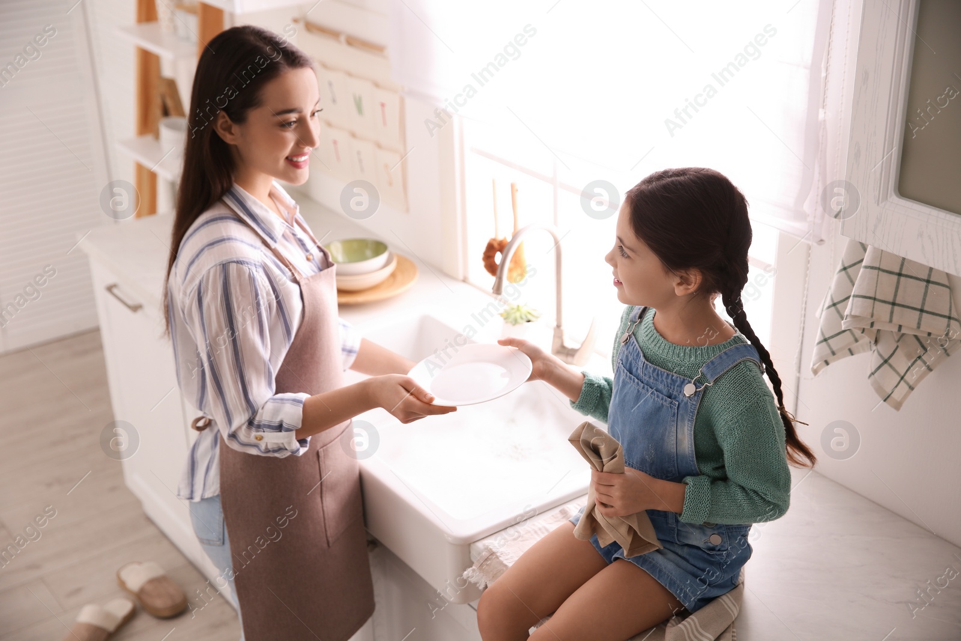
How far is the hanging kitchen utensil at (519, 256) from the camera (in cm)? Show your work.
Edge pixels: (516, 183), (511, 282)
Real size ≈ 21.1 cm
Apparent size = √((516 − 511)² + (282 − 183)²) = 99 px
Focal length ≈ 900 px
Depth = focal length × real size ÷ apparent size = 900 × 21.1 ÷ 99 = 191.8 cm
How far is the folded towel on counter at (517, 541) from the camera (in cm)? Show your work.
Edge pixels: (476, 585), (586, 495)
Real size ≈ 22.1 cm
Apparent size = √((586 − 476)² + (585 − 495)²) = 142 px
Depth = focal length × real size ÷ apparent size = 900 × 22.1 ÷ 142 = 140.1 cm
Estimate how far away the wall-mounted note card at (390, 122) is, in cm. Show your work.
Edge pixels: (387, 90), (390, 149)
Real size ≈ 15.3 cm
Apparent size = √((390 − 387)² + (149 − 90)²) = 59 px
Depth = focal length × real size ÷ apparent size = 900 × 15.3 ÷ 59 = 233.4 cm
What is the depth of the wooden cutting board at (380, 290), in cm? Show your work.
Edge pixels: (339, 304), (411, 260)
Real size ≈ 20.7 cm
Apparent size = √((411 − 339)² + (304 − 260)²) = 84 px
Depth = focal length × real size ÷ apparent size = 900 × 20.7 ÷ 84 = 221.8 cm
